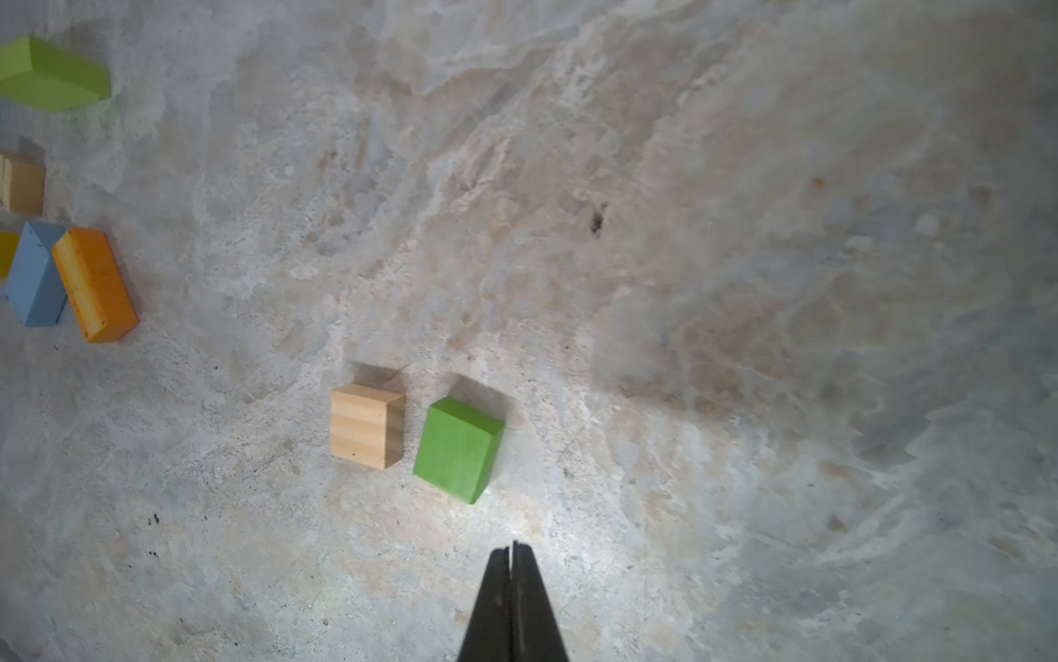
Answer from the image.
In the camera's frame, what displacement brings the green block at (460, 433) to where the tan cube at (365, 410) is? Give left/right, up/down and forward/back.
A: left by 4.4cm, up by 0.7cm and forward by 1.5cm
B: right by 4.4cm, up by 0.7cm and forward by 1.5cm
A
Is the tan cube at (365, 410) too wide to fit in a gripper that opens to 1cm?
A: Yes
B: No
A
